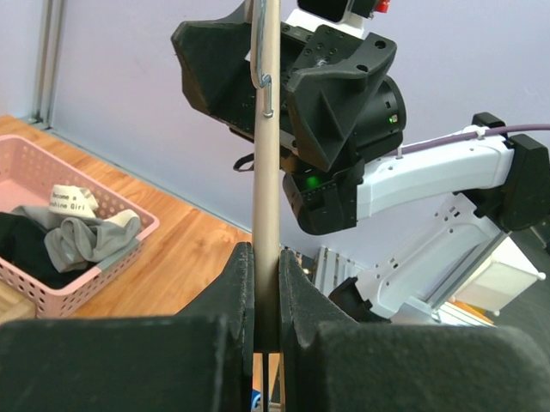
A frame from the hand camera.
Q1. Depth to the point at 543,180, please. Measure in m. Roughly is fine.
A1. 0.40 m

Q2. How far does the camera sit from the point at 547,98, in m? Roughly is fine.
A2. 0.66 m

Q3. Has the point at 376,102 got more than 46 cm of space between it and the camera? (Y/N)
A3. N

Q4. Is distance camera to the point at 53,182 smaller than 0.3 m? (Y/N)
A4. N

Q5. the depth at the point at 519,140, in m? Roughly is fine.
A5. 0.39 m

